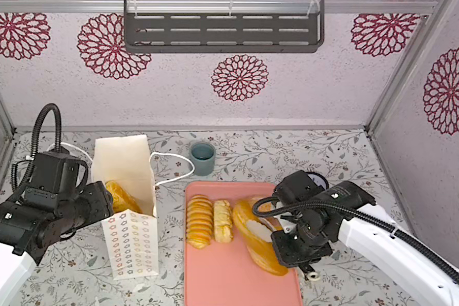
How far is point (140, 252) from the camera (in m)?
0.85
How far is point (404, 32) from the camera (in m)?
1.03
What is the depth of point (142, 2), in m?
0.93
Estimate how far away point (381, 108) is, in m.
1.20
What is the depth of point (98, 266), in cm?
94.6
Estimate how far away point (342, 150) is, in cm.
118.8
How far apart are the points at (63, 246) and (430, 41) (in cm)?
109.2
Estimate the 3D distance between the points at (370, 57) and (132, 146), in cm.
74.1
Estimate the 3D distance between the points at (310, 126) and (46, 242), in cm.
100.0
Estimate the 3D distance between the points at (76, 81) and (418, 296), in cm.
98.0
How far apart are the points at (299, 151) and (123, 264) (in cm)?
65.2
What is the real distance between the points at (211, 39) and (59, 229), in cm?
63.1
